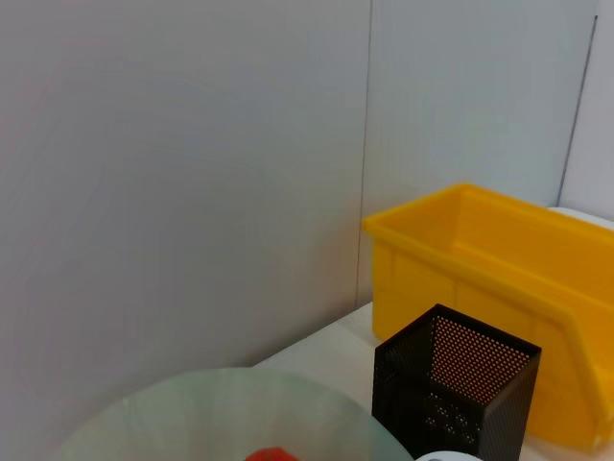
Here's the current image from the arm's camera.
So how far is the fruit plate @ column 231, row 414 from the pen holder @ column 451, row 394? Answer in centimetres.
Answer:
16.0 cm
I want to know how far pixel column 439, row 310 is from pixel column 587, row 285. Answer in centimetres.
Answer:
17.4 cm
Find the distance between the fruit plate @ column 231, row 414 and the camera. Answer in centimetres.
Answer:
40.3 cm
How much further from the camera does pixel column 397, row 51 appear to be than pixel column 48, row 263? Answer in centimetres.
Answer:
14.8 cm
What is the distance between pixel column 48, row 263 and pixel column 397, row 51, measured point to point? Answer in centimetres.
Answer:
33.4 cm
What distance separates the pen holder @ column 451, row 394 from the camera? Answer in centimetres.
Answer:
31.4 cm
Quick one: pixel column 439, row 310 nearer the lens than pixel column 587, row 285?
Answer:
Yes
